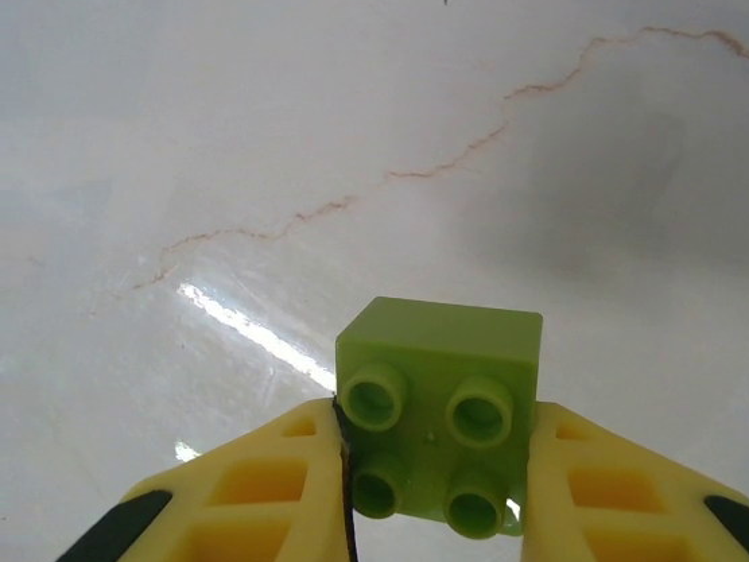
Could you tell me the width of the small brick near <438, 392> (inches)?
1.2in
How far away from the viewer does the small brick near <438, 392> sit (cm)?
8.0cm
